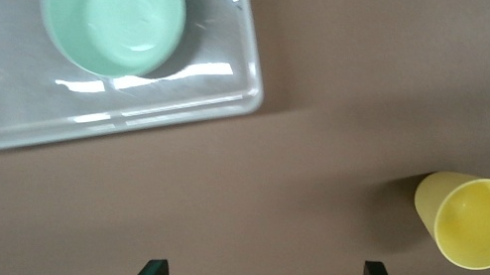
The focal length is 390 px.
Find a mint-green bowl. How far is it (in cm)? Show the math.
Pixel: (113, 0)
Endpoints: (41, 4), (184, 4)
Apparent span = 184 - 41 = 143 px
True span ≈ 12.4 cm
Depth = focal length * true span / apparent span = 390 * 12.4 / 143 = 33.8 cm
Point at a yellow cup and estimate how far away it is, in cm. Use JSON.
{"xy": [475, 215], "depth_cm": 36.1}
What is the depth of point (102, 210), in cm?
38.8
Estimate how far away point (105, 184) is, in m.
0.385
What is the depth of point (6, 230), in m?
0.390
